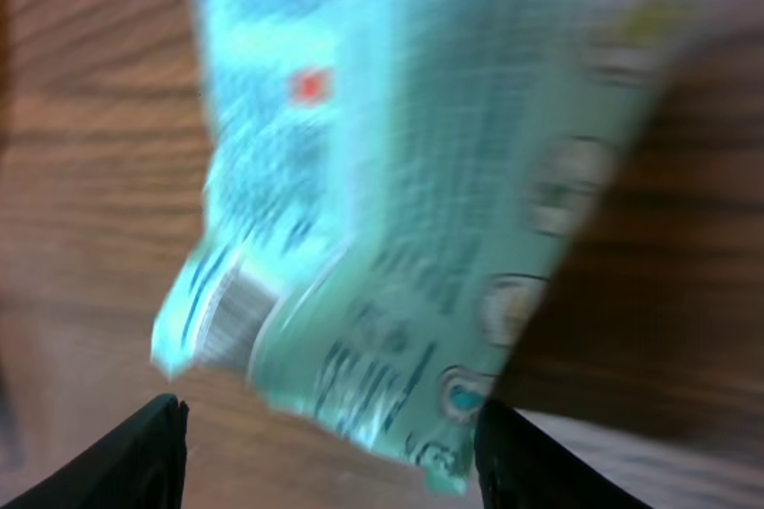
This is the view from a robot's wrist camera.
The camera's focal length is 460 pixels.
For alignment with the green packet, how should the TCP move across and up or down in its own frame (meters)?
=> 0.016 m right, 0.058 m up
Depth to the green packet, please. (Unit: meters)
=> 0.086 m
